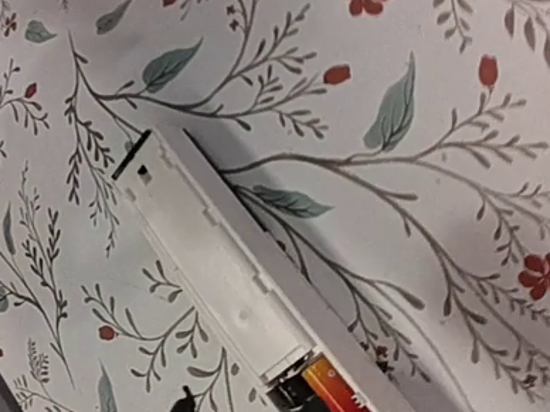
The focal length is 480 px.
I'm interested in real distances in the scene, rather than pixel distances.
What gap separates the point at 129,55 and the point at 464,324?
0.549 ft

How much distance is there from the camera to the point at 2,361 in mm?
247

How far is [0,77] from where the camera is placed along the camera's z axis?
24.4 centimetres

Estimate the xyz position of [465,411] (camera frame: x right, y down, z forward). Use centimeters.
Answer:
(6.0, 6.5, 13.6)

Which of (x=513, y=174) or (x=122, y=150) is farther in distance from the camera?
(x=122, y=150)

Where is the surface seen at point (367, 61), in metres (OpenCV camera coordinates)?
(0.030, -0.046, 0.149)

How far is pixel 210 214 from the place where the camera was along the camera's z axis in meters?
0.148

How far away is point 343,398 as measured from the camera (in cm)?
13.1

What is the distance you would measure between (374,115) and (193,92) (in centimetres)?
7.2

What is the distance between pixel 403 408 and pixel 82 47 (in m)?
0.204

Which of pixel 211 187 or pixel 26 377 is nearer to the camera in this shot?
pixel 211 187

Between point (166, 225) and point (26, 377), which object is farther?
point (26, 377)

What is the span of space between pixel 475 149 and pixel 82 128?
16.6 centimetres

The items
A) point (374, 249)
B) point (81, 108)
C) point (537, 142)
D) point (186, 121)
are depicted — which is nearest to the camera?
point (537, 142)

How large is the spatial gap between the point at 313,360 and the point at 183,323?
6.8 centimetres

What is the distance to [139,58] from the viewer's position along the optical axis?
0.632ft

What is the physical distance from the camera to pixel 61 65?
0.217 meters

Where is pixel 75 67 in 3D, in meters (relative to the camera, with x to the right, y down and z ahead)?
(-0.095, -0.066, 0.211)

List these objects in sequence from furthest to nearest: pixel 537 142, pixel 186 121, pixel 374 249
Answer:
pixel 186 121
pixel 374 249
pixel 537 142

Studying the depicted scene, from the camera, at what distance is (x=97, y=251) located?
20.5cm

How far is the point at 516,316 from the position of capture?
129 mm

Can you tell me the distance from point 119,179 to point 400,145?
97mm

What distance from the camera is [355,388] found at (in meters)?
0.129
